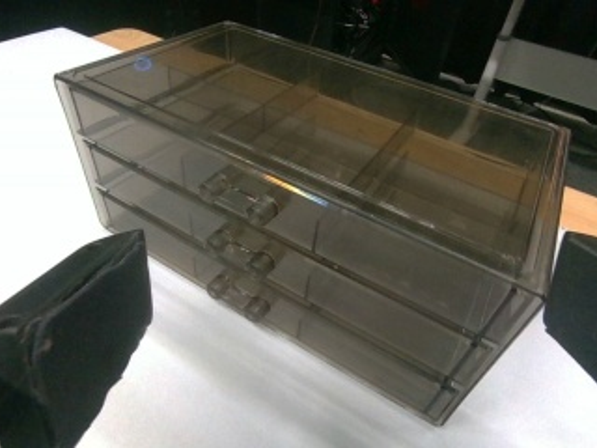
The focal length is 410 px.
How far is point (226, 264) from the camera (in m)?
0.210
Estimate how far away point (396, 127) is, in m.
0.250
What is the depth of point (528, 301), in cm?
12.7
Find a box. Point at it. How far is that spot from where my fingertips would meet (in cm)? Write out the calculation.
Where the fingertips would meet: at (337, 247), depth ≈ 11.2 cm
Box: at (346, 195), depth ≈ 15.3 cm
Ahead = object depth - fingertip depth = 15.3 - 11.2 = 4.1 cm
Right of the fingertips ≈ 0.7 cm
Down from the fingertips ≈ -1.7 cm
Distance = √(ahead² + right² + down²) = √(4.1² + 0.7² + (-1.7)²) = 4.5 cm
